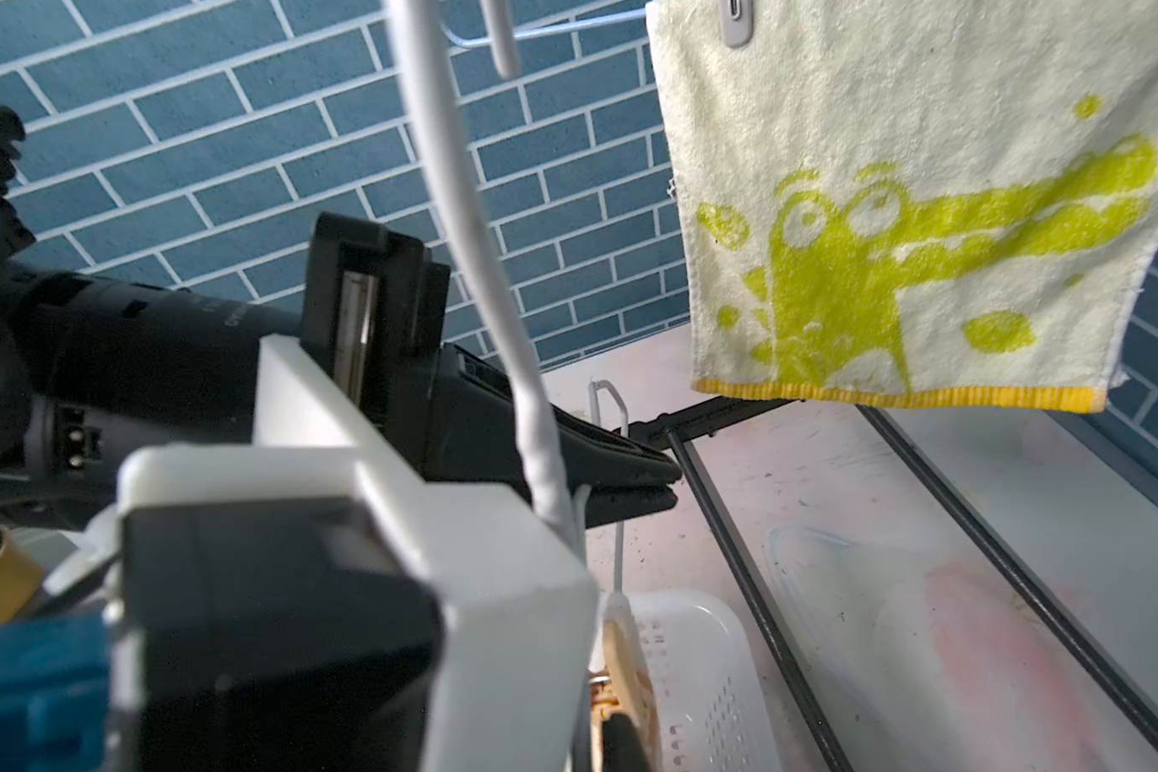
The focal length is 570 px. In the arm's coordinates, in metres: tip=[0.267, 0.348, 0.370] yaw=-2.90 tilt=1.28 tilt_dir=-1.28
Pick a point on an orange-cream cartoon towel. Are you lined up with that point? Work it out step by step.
Orange-cream cartoon towel: at (938, 157)
Where the gripper would land if it went straight down: below the image
Offset right in the image: about 0.172 m
Offset up in the image: about 0.243 m
Image right, in the arm's axes = (cos(yaw), sin(yaw)) = (cos(-2.90), sin(-2.90)) = (-0.971, -0.239)
Image up, in the arm's axes = (-sin(yaw), cos(yaw)) = (0.239, -0.971)
Move = offset right * image right + offset up * image up = 0.172 * (-0.971, -0.239) + 0.243 * (0.239, -0.971) = (-0.109, -0.277) m
Goal = tip + move = (0.267, 0.348) + (-0.109, -0.277) = (0.158, 0.071) m
Length of the move = sqrt((-0.109)^2 + (-0.277)^2) = 0.298 m
Lined up (within 0.02 m)? 0.298 >= 0.02, so no
